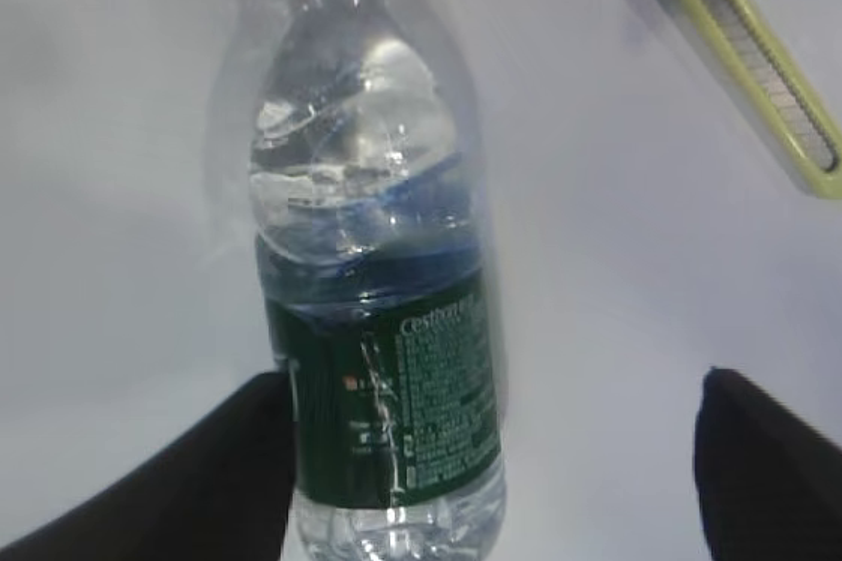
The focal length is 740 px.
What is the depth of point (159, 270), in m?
0.235
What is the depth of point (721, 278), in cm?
23.7
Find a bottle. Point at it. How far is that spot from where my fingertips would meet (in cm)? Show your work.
Where the fingertips would meet: pixel (495, 423), depth ≈ 12.0 cm
Bottle: pixel (365, 197), depth ≈ 18.0 cm
Forward = object depth − fingertip depth = 18.0 − 12.0 = 6.0 cm
Right of the fingertips ≈ -3.1 cm
Down from the fingertips ≈ -4.0 cm
Distance = √(forward² + right² + down²) = √(6.0² + (-3.1)² + (-4.0)²) = 7.8 cm
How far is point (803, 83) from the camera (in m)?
0.220
